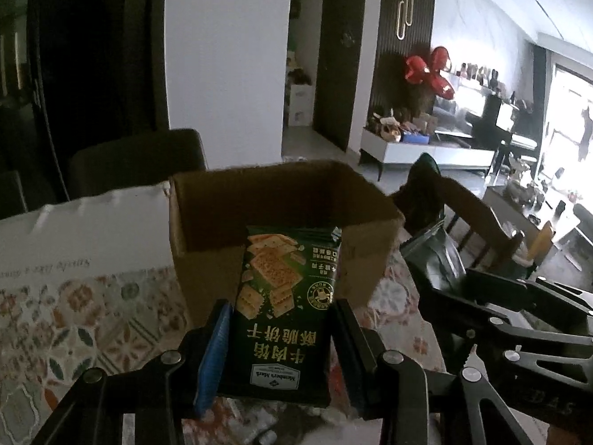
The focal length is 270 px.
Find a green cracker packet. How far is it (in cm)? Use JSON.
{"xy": [280, 337], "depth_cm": 11.0}
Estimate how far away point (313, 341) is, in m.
0.11
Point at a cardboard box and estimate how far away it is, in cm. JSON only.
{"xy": [213, 206], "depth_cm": 34.6}
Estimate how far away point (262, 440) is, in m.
0.21
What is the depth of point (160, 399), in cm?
5.7
